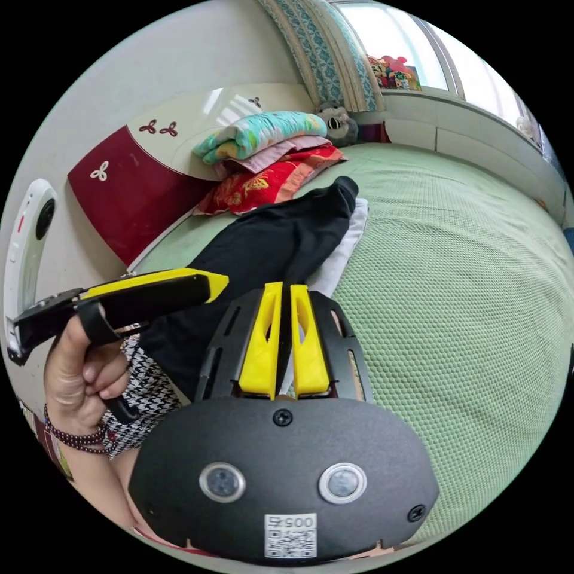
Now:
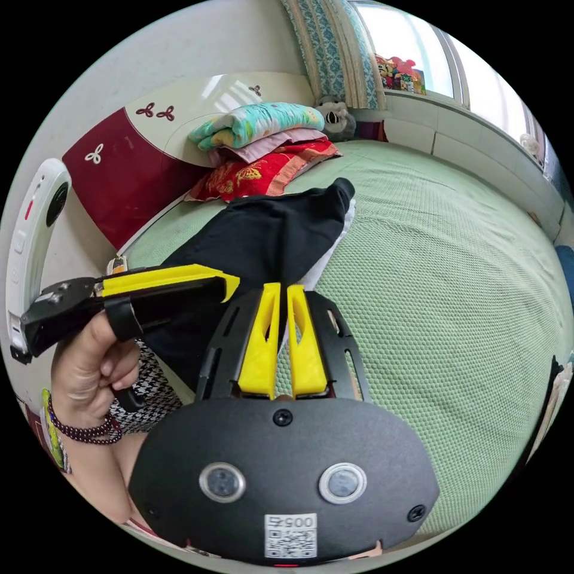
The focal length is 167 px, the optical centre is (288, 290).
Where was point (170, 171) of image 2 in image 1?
[178, 187]
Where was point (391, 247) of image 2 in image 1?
[411, 247]
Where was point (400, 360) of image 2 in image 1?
[431, 371]
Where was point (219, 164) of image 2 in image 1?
[226, 177]
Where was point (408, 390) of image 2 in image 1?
[440, 403]
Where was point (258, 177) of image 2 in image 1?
[265, 186]
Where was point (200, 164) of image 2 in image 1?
[207, 178]
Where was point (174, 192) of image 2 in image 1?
[182, 207]
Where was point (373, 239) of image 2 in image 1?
[391, 240]
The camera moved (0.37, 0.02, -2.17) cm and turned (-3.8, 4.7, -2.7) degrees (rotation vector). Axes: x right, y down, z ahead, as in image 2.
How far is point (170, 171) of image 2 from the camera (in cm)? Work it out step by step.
Match in image 1: (178, 187)
Lens distortion: too large to triangulate
Depth by eye ≈ 50.2 cm
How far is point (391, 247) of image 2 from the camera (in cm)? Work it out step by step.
Match in image 1: (411, 247)
Lens distortion: too large to triangulate
Depth by eye ≈ 27.2 cm
